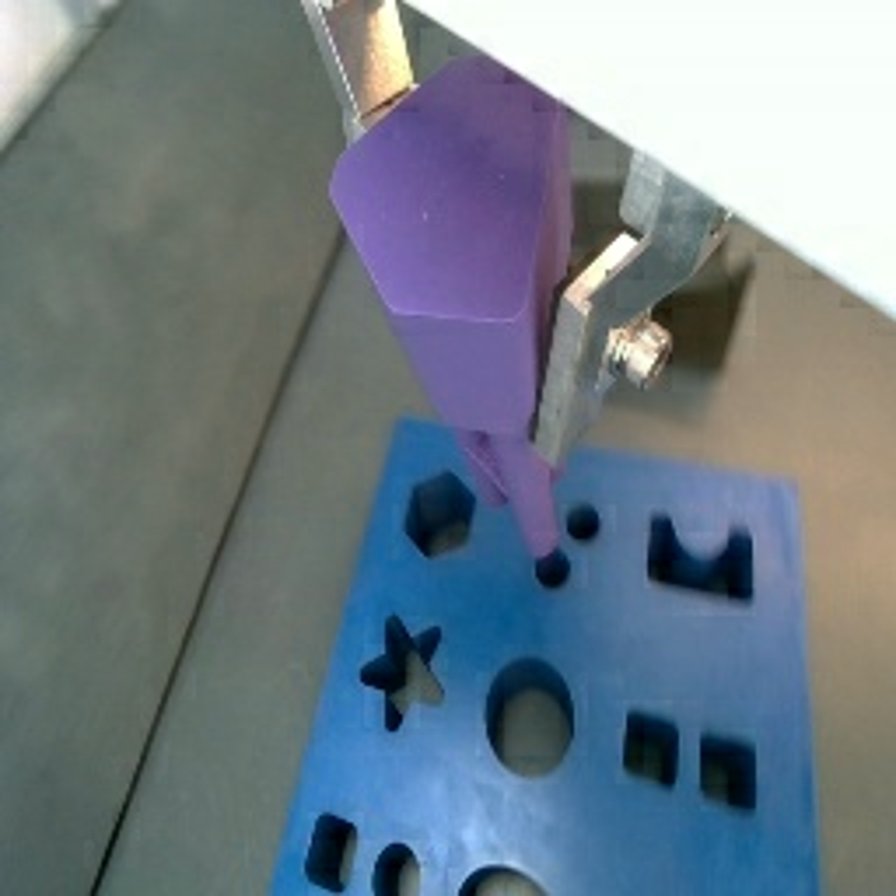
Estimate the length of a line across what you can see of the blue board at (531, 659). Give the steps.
Physical size ≈ 23.0 cm
Endpoints: (334, 659), (803, 659)
Size in pixels = 803 - 334 = 469 px
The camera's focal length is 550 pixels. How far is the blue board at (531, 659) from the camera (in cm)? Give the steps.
Depth = focal length · physical size / size in pixels = 550 · 23.0 / 469 = 27.0 cm
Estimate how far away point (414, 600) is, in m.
0.300
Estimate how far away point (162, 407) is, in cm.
38.2
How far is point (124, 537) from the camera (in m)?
0.353
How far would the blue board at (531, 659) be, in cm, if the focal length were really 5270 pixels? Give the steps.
Depth = focal length · physical size / size in pixels = 5270 · 23.0 / 469 = 258.4 cm
